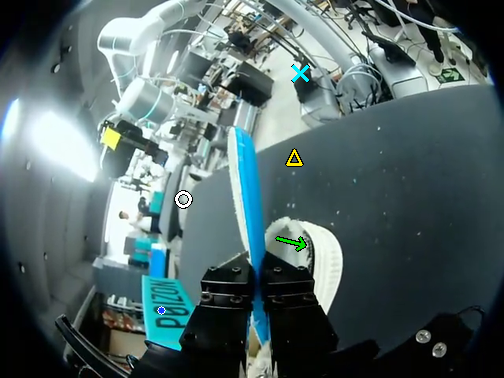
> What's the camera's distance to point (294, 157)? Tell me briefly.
The z-distance from the camera to point (294, 157) is 9.0 inches.
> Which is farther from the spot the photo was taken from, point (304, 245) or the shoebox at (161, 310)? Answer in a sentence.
Of point (304, 245) and the shoebox at (161, 310), the more distant from the viewpoint is the shoebox at (161, 310).
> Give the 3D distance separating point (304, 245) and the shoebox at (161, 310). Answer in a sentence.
The direct distance between point (304, 245) and the shoebox at (161, 310) works out to 17.0 inches.
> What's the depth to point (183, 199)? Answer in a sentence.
Relative to the camera, point (183, 199) sits at a depth of 48.2 inches.
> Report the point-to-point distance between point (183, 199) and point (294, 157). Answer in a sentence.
The segment joining point (183, 199) and point (294, 157) has a length of 46.3 inches.
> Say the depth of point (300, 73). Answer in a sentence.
In this image, the depth of point (300, 73) is roughly 28.0 inches.
